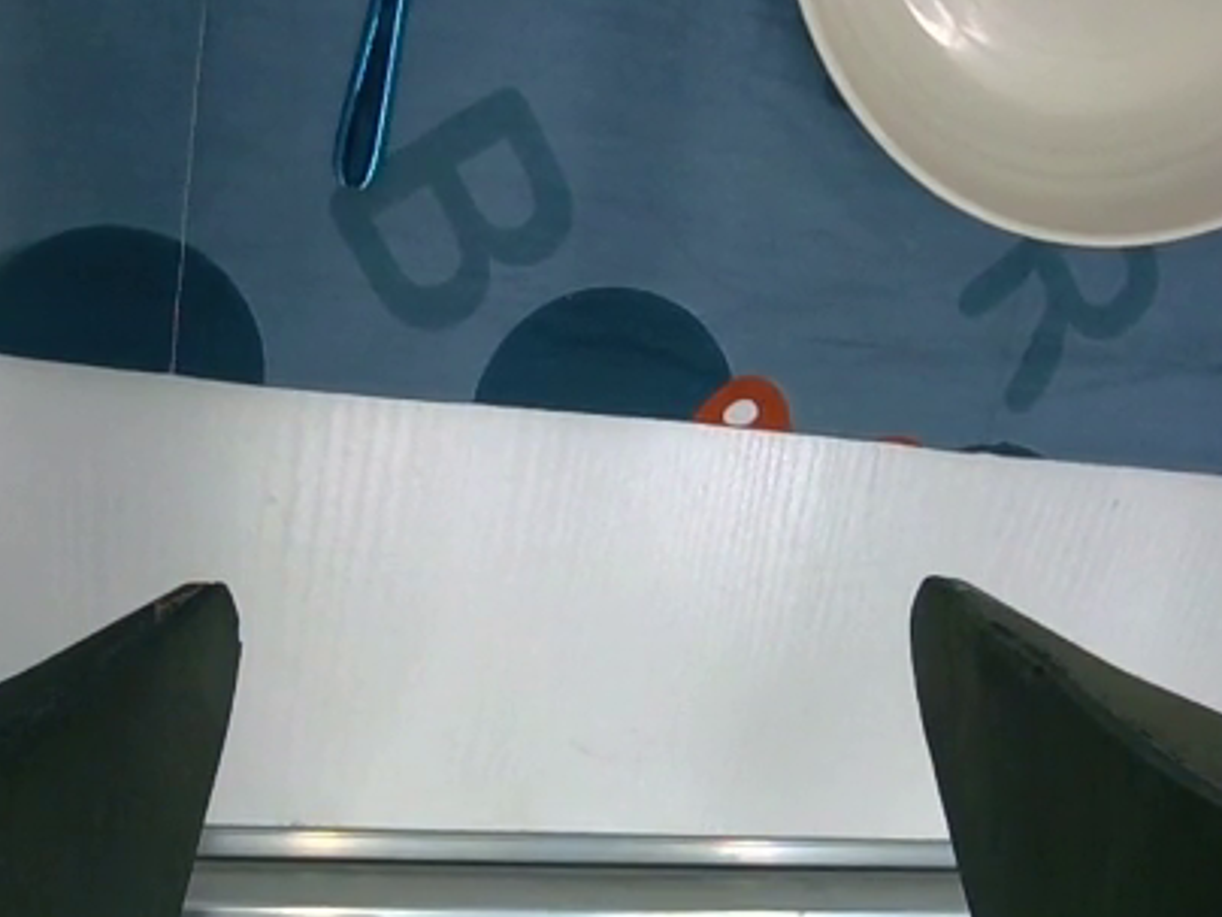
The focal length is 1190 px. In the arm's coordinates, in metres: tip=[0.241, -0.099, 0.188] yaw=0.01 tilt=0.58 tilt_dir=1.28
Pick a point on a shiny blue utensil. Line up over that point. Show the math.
Shiny blue utensil: at (370, 98)
Spot straight below the gripper: (452, 324)
Gap right in the picture: about -0.017 m
Gap up in the picture: about 0.057 m
Picture right, in the arm's axes = (cos(yaw), sin(yaw)) = (cos(0.01), sin(0.01)) = (1.000, 0.010)
Picture up, in the arm's axes = (-sin(yaw), cos(yaw)) = (-0.010, 1.000)
Move = gap right * picture right + gap up * picture up = -0.017 * (1.000, 0.010) + 0.057 * (-0.010, 1.000) = (-0.018, 0.057) m
Target = tip + move = (0.241, -0.099) + (-0.018, 0.057) = (0.223, -0.042) m
Distance to move = sqrt((-0.018)^2 + 0.057^2) = 0.060 m
Lined up already (within 0.02 m)? 0.060 >= 0.02, so no
